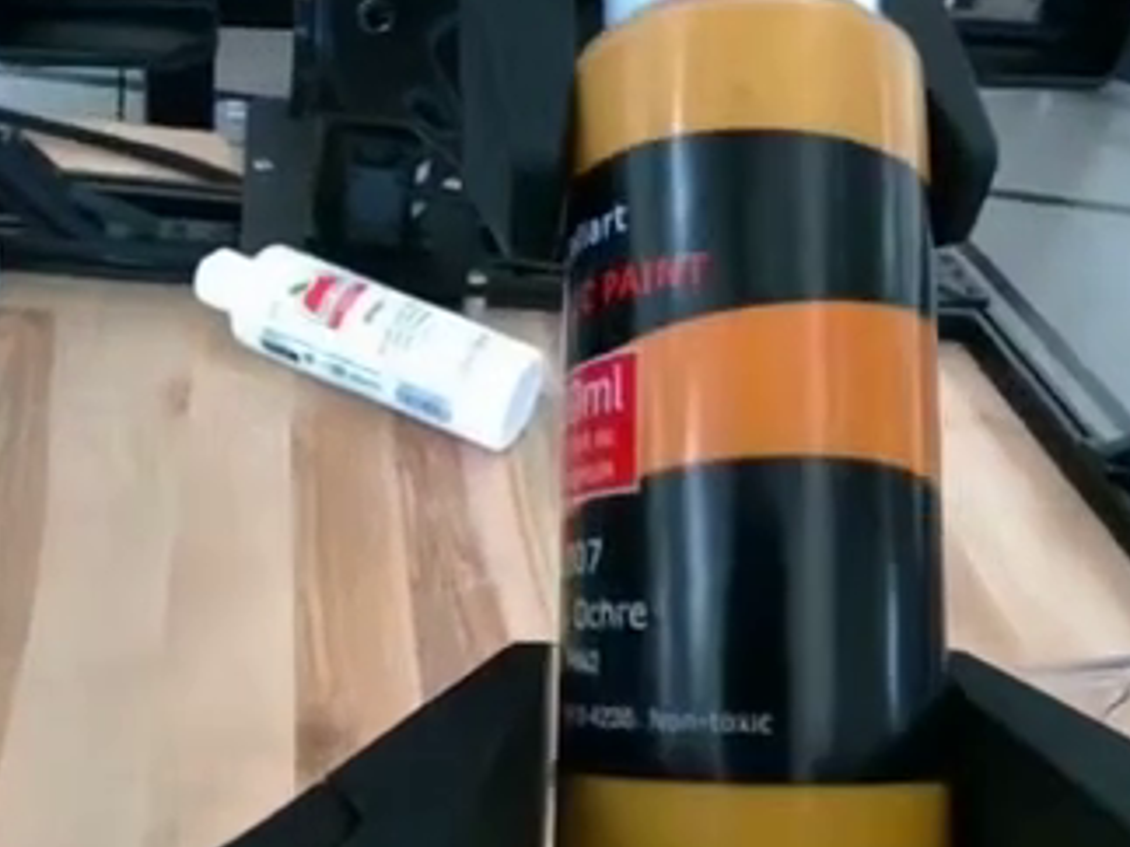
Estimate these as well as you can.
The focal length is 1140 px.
Suppose the white bottle located at <323, 320> gets towed away from the ochre paint bottle located at <750, 533>. Which side of the white bottle located at <323, 320> is at the front, right or left?
A. left
B. right
A.

For a loop over y counting up from 0 in top-left-origin pixel coordinates, which is reached first, the white bottle located at <323, 320> or the ochre paint bottle located at <750, 533>?
A. the ochre paint bottle
B. the white bottle
B.

Someone sharing the camera's viewpoint is told to glance toward the ochre paint bottle located at <750, 533>. With 12 o'clock straight ahead, should they glance nearer 3 o'clock or 9 o'clock?
A. 9 o'clock
B. 3 o'clock
B.

If the robot turns its camera a little to the left, does the white bottle located at <323, 320> move toward the middle of the view?
A. no
B. yes
B.

